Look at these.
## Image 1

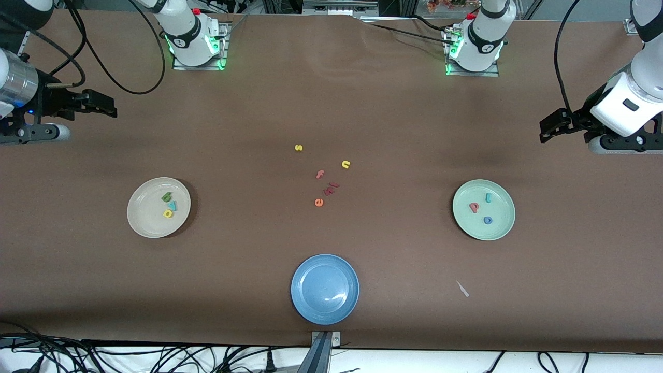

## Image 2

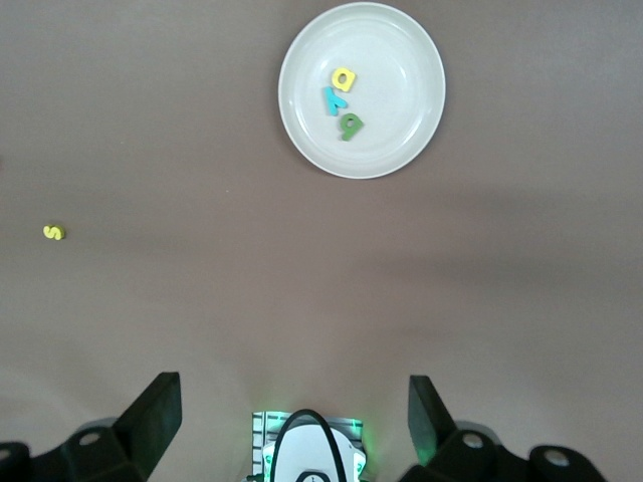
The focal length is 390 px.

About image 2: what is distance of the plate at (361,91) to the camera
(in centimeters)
approximately 47.9 cm

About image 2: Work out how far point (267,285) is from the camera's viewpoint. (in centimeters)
approximately 58.7 cm

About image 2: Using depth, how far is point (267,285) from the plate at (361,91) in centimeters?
approximately 30.3 cm

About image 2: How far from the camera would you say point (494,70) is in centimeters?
approximately 46.6 cm

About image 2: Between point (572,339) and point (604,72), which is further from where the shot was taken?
point (572,339)

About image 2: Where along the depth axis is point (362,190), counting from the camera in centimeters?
approximately 52.7 cm

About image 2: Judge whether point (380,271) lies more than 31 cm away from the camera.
yes

